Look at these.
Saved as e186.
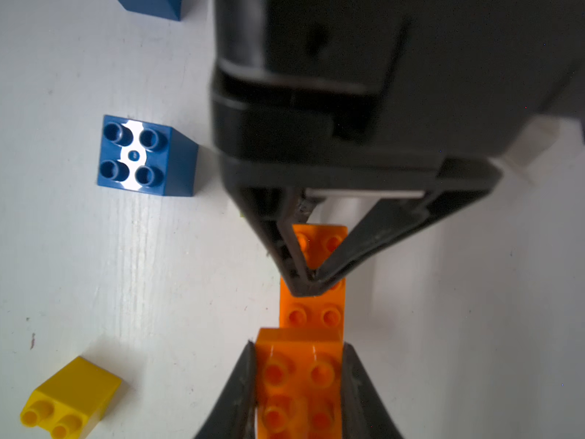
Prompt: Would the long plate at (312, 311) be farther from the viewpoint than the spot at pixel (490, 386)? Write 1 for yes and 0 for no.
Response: 0

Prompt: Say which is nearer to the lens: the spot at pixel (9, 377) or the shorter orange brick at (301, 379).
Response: shorter orange brick at (301, 379)

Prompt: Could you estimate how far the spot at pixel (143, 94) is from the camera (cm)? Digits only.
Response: 15.1

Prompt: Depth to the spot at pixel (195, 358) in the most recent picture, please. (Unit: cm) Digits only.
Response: 16.4

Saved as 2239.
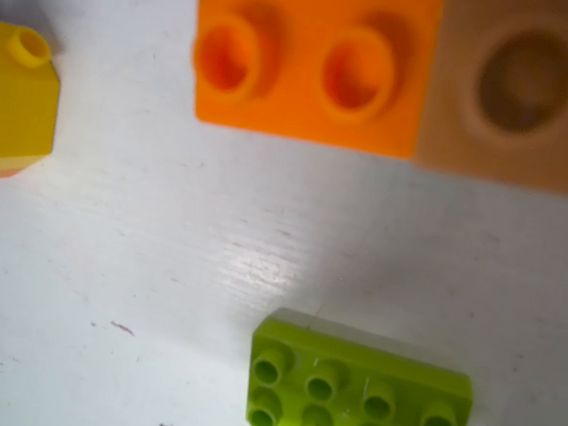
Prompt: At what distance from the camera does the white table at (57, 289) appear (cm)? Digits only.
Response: 14.6

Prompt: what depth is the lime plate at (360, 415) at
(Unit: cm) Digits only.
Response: 9.5

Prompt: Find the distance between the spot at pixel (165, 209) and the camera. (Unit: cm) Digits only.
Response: 12.1

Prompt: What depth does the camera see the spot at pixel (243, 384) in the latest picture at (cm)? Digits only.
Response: 12.3

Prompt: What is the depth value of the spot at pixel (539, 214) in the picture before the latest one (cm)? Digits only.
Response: 17.5

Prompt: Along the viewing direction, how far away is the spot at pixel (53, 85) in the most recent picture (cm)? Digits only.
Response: 12.4

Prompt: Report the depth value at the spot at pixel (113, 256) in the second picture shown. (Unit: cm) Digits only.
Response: 13.3

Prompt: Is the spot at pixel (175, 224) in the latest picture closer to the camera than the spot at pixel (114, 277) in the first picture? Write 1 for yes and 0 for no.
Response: 1

